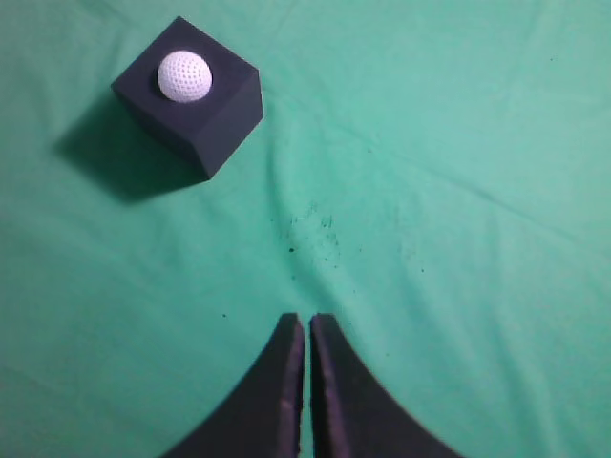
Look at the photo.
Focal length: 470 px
If I'm looking through this camera, how far away is the ball at 182,75? In inches, please.

13.6 in

camera to point 44,360 distance pls
In inches, please.

14.9 in

Tell me the distance from the viewpoint to point 498,326. In inches, please.

15.6 in

dist point 498,326 to the ball at 182,75? In inches, please.

12.7 in

camera to point 522,316 distance pls
In inches, please.

15.7 in

Along the viewing direction, how far away is point 46,240? In inches, please.

15.9 in

Does the gap between the lens and point 439,411 exceed 6 in? Reply YES or NO.

YES

So how far away from us is point 474,337 in this picture? In inches, please.

15.5 in

